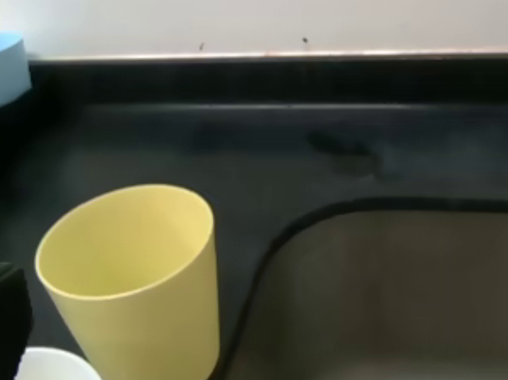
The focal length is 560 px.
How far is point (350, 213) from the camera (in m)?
0.37
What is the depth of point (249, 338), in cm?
29.1
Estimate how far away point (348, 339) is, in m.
0.29
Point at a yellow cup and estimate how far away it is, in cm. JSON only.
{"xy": [133, 295], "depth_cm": 21.1}
